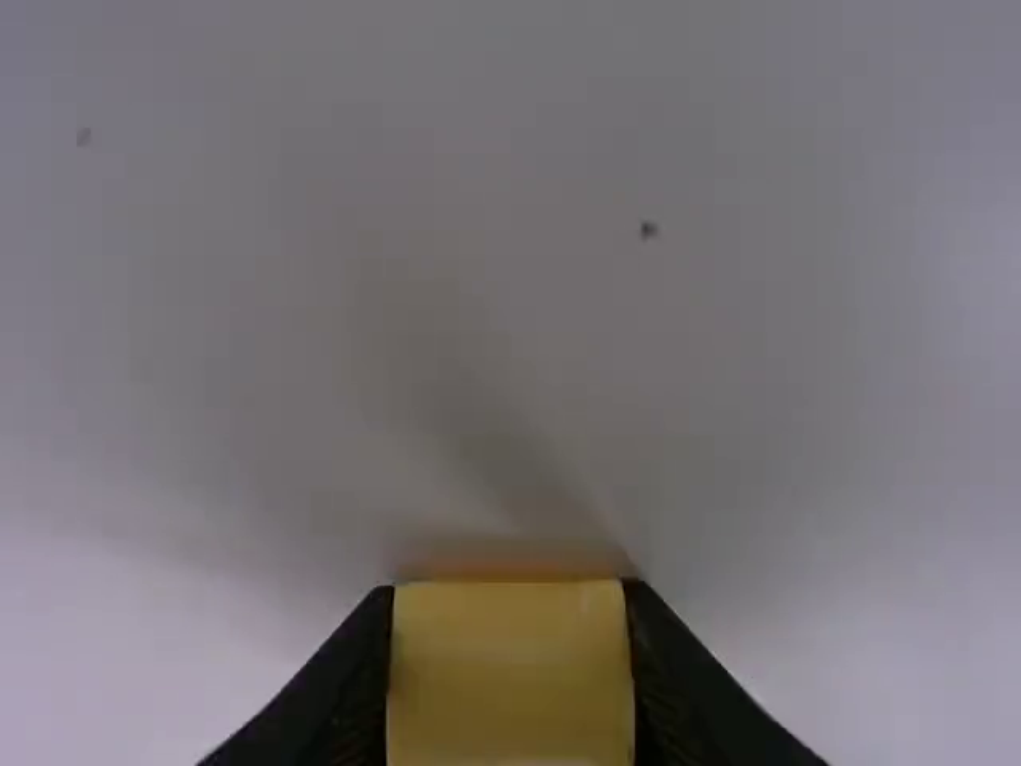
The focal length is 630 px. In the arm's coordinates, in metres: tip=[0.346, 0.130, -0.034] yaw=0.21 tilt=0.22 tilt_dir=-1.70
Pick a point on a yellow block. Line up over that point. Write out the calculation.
Yellow block: pixel (511, 679)
Going straight down, the gripper lands at: (516, 619)
Offset right in the picture ≈ 0.000 m
Offset up in the picture ≈ 0.006 m, after correcting for the viewing angle (in raw pixels, the point is below the landing spot)
Picture right, in the arm's axes = (cos(yaw), sin(yaw)) = (cos(0.21), sin(0.21)) = (0.978, 0.208)
Picture up, in the arm's axes = (-sin(yaw), cos(yaw)) = (-0.208, 0.978)
Move = offset right · picture right + offset up · picture up = 0.000 · (0.978, 0.208) + 0.006 · (-0.208, 0.978) = (-0.001, 0.006) m
Goal = tip + move = (0.346, 0.130) + (-0.001, 0.006) = (0.345, 0.136) m
Distance to move = √((-0.001)² + 0.006²) = 0.006 m
Already lined up (within 0.02 m)? 0.006 < 0.02, so yes
